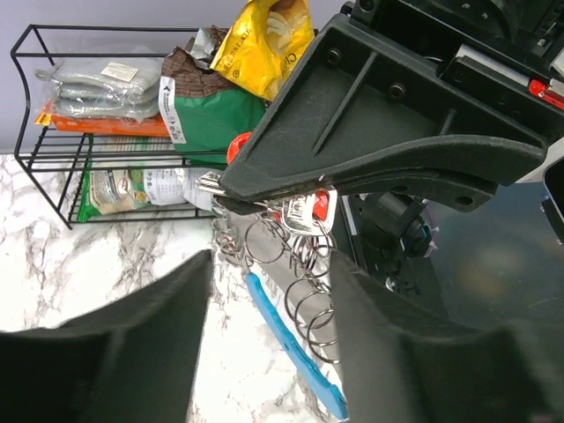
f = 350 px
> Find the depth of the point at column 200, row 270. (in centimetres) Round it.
~13 centimetres
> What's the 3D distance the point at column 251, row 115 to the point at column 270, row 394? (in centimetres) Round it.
~38 centimetres
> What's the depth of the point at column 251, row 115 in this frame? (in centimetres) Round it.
~46 centimetres
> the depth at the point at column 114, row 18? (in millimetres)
~527 millimetres
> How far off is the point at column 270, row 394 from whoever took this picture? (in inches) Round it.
~19 inches
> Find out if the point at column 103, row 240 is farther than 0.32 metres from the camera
yes
